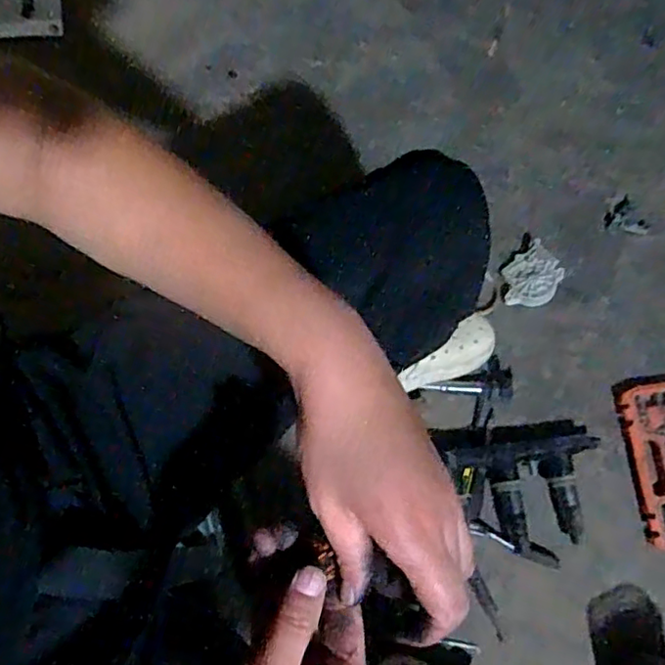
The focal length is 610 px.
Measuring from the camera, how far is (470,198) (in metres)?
0.53

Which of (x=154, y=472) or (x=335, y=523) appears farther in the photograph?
(x=154, y=472)

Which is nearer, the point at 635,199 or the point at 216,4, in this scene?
the point at 635,199

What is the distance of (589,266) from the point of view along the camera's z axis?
3.366 feet

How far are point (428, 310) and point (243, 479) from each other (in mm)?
274

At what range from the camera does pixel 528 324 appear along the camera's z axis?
98.2 centimetres

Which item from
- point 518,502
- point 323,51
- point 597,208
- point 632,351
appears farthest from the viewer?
point 323,51

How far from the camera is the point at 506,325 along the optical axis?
97.9cm

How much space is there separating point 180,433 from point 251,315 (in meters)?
0.20

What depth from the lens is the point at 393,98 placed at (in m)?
1.11

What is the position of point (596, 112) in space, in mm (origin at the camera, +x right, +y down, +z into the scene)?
(465, -383, 1140)

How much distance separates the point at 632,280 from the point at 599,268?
2.10 inches

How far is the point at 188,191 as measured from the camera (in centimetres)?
32.3

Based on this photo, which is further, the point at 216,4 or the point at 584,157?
the point at 216,4

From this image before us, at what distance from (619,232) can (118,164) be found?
94.1cm

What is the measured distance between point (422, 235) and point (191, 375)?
0.839ft

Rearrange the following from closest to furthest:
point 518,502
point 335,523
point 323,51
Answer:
1. point 335,523
2. point 518,502
3. point 323,51

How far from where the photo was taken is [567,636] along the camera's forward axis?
83.7 centimetres

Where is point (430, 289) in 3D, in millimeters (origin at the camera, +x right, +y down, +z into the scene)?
(97, -40, 617)

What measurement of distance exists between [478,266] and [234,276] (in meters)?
0.33

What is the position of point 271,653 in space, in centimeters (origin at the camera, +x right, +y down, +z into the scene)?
(-2.9, 15.1, 27.2)

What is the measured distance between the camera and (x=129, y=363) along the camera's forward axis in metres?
0.45

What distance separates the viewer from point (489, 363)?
940 mm
